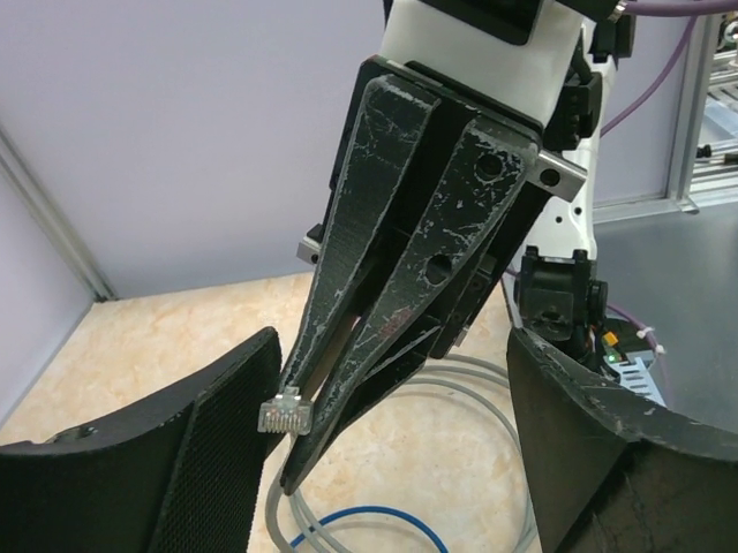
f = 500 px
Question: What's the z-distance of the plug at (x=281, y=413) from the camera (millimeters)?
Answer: 130 mm

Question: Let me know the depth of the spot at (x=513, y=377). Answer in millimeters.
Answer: 139 mm

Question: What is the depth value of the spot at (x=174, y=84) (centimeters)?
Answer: 72.8 cm

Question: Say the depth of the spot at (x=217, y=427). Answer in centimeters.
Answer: 9.6 cm

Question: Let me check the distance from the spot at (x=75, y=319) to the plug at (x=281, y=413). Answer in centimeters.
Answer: 90.9 cm

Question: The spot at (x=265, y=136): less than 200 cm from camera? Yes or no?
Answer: yes

